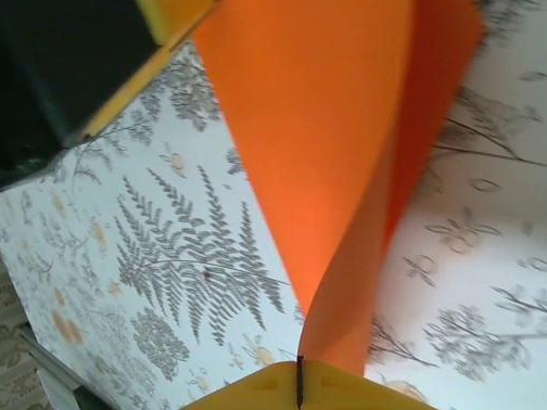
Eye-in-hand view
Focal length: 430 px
the surface at x=70, y=127 camera distance = 10.9 centimetres
the surface at x=126, y=133 camera distance = 21.9 centimetres
the surface at x=246, y=200 camera distance = 17.1 centimetres
